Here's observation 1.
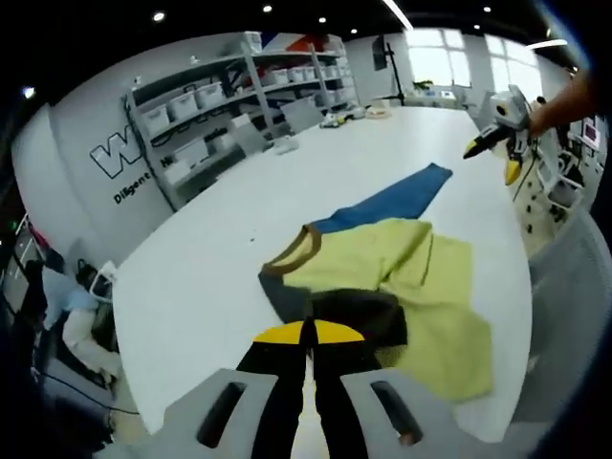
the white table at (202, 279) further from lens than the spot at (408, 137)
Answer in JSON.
{"value": false}

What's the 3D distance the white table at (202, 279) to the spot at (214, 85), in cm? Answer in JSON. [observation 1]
{"value_cm": 223.4}

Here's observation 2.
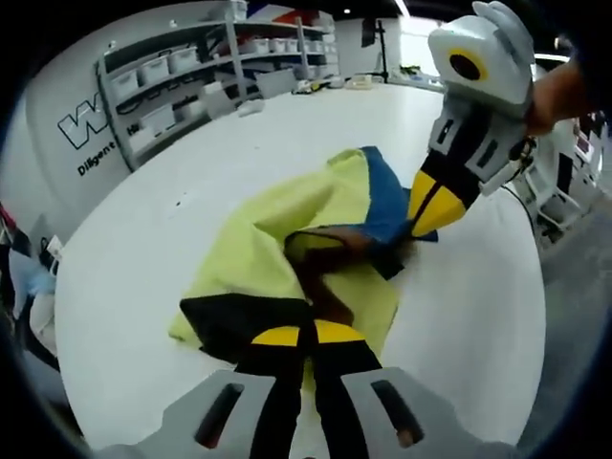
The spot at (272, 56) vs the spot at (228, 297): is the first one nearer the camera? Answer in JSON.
{"value": false}

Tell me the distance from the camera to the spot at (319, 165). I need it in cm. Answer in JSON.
{"value_cm": 34.1}

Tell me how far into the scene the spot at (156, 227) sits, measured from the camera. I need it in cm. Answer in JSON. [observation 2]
{"value_cm": 28.2}

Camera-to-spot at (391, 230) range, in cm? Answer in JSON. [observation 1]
{"value_cm": 35.9}

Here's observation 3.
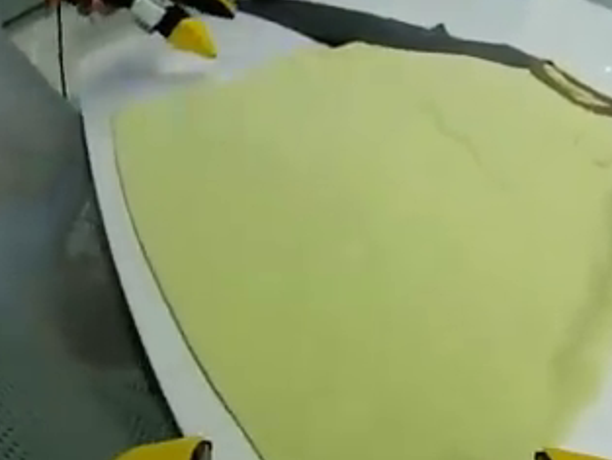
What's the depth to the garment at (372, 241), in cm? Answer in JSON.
{"value_cm": 21.2}

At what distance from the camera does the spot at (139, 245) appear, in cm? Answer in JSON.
{"value_cm": 22.8}

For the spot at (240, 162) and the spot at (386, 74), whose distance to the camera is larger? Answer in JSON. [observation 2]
{"value": "spot at (386, 74)"}

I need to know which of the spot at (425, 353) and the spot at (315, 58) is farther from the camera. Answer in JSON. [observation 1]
{"value": "spot at (315, 58)"}

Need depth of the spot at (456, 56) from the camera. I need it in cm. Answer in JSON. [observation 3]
{"value_cm": 38.5}

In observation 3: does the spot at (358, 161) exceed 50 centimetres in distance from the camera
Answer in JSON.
{"value": false}

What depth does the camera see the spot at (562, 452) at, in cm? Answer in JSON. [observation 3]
{"value_cm": 8.2}

